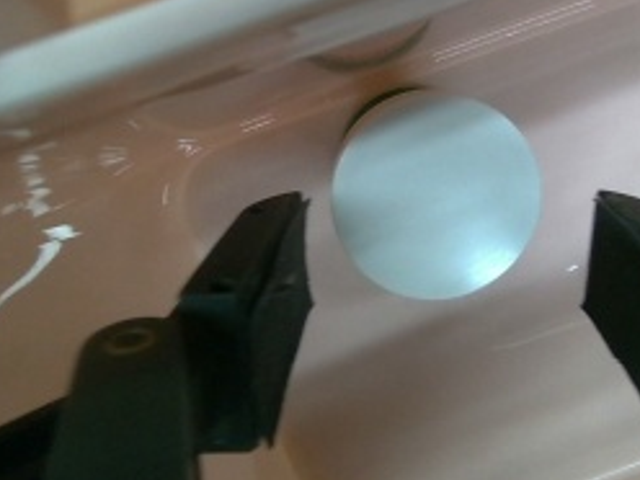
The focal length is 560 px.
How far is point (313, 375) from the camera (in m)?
0.170
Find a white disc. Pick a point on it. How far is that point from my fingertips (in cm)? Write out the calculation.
Where the fingertips would meet: at (442, 236), depth ~ 11.4 cm
White disc: at (437, 197), depth ~ 10.6 cm
Ahead = object depth - fingertip depth = 10.6 - 11.4 = -0.8 cm
Right of the fingertips ~ -0.2 cm
Down from the fingertips ~ -0.8 cm
Distance = sqrt(ahead**2 + right**2 + down**2) = sqrt((-0.8)**2 + (-0.2)**2 + (-0.8)**2) = 1.1 cm
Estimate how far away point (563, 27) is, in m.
0.156
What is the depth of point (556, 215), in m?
0.167
